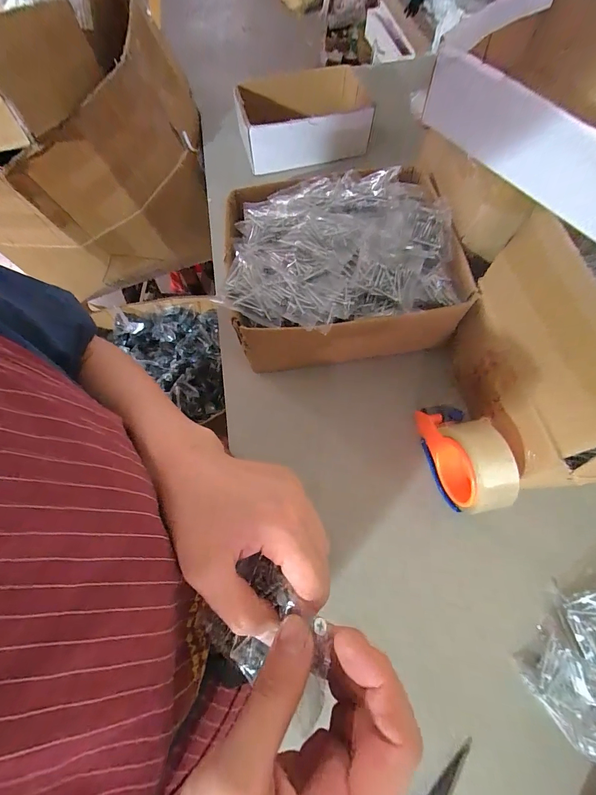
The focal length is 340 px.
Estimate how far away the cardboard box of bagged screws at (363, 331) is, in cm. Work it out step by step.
Edge pixels: (225, 261), (466, 261)
Real size ≈ 35.6 cm
Size in the image = 466 − 225 = 241 px
Distance = focal length × real size ÷ size in the image = 340 × 35.6 ÷ 241 = 50.2 cm
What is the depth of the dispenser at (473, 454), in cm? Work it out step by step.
Edge pixels: (448, 407), (488, 511)
Real size ≈ 13.5 cm
Size in the image = √((488 − 448)² + (511 − 407)²) = 111 px
Distance = focal length × real size ÷ size in the image = 340 × 13.5 ÷ 111 = 41.4 cm
